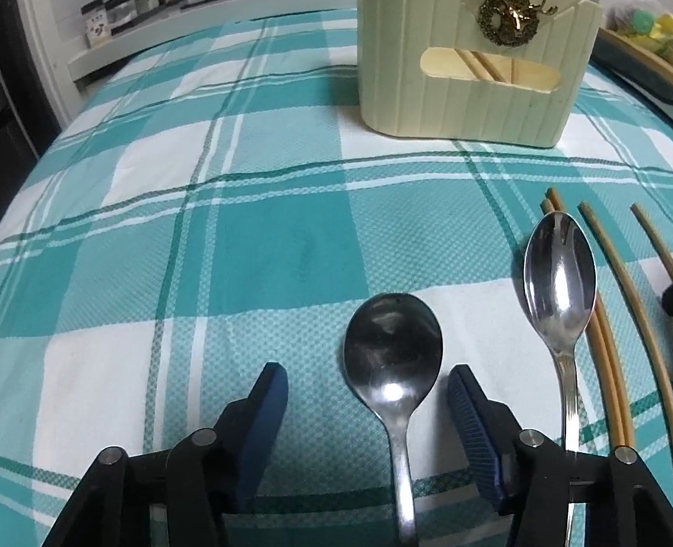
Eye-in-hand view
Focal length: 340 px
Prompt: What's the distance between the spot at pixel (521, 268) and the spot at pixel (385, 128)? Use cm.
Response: 12.6

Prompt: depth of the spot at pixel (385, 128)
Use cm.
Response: 20.8

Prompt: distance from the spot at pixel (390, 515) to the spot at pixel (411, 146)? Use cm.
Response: 19.9

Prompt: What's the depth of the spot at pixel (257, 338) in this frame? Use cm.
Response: 13.1

